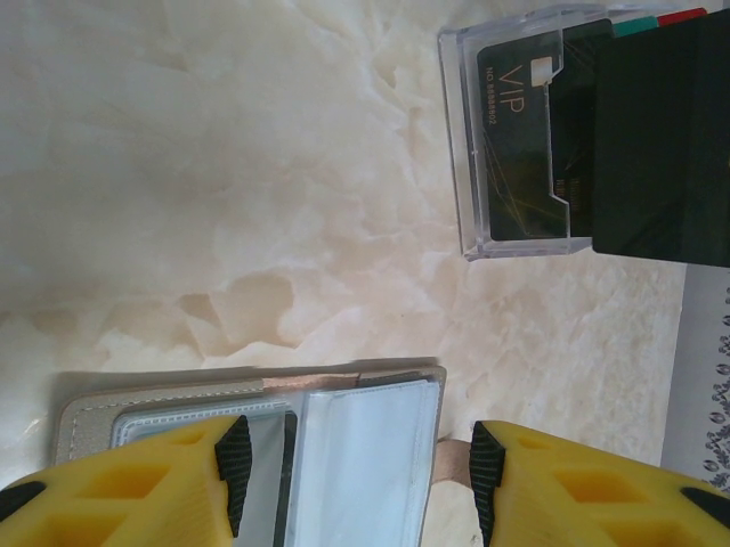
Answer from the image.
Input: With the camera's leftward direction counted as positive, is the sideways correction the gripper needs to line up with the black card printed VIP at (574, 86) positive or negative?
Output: negative
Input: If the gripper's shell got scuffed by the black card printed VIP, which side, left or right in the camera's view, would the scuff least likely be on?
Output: left
